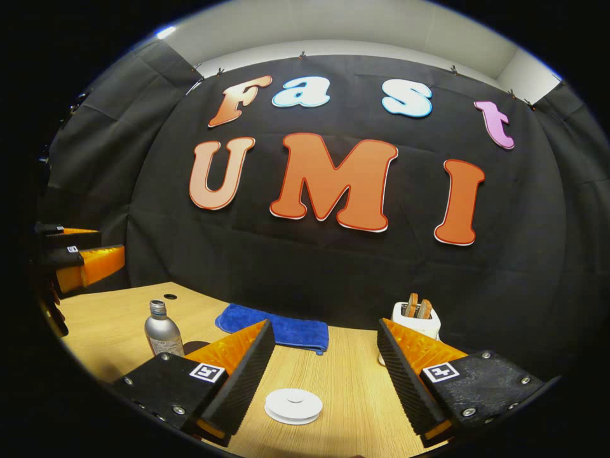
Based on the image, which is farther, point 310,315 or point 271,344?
point 310,315

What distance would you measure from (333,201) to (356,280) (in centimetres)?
26.7

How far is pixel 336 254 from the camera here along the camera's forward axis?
574 mm

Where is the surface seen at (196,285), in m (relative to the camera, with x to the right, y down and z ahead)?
(-0.444, 0.249, 0.705)

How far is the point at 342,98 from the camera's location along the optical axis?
1.921 ft

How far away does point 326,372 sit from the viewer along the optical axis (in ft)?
1.11

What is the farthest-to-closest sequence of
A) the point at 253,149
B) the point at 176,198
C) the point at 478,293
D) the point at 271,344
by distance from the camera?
the point at 176,198
the point at 253,149
the point at 478,293
the point at 271,344

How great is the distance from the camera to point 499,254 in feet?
1.35

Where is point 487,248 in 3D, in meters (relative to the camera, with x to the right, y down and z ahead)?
(0.553, 0.063, 0.430)

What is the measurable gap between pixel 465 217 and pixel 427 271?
21.7 centimetres

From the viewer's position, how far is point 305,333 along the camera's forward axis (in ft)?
1.68

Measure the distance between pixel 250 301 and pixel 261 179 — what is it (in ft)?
1.52

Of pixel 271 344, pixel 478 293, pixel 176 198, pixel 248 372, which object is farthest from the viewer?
pixel 176 198

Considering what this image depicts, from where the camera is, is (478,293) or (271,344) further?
(478,293)

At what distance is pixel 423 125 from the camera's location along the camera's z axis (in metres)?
0.51

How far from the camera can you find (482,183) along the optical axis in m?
0.43

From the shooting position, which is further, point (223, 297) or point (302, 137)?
point (223, 297)

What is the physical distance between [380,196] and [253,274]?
1.569 feet

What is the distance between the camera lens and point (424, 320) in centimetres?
34.0

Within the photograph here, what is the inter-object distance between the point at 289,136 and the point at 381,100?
14.62 inches

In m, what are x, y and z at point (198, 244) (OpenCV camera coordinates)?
(-0.406, 0.063, 0.695)

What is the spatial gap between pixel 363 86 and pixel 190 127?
78.5 cm

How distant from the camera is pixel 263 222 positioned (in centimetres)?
62.6
